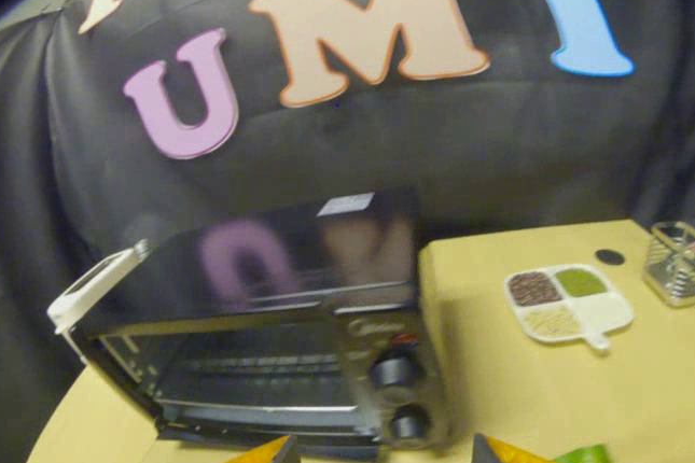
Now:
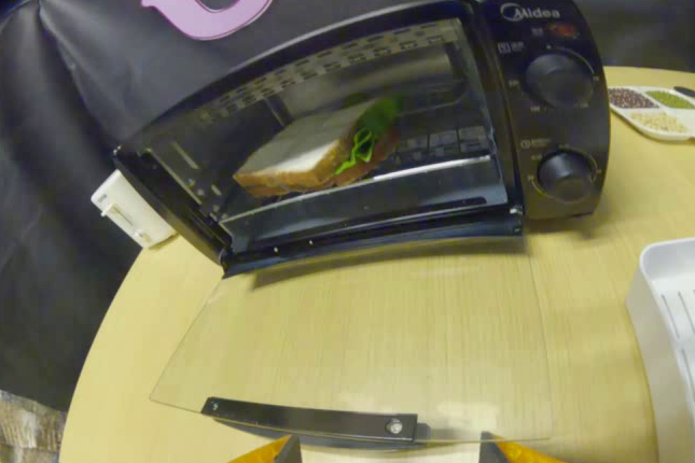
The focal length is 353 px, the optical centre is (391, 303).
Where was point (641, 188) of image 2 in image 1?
[504, 406]
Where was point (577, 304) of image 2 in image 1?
out of view
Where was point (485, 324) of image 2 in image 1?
out of view
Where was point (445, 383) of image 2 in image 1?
out of view
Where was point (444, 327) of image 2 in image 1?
out of view
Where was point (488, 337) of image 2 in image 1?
out of view
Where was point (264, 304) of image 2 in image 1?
out of view
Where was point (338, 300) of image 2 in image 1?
out of view
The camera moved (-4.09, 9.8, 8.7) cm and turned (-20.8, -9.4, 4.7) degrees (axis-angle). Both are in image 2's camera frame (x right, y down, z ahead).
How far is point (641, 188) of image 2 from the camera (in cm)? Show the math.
Match in image 1: (504, 406)
Lens distortion: too large to triangulate
Depth ~ 23.6 cm
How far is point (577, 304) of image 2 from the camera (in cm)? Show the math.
Match in image 1: out of view, so can't triangulate
Depth ~ 21.7 cm
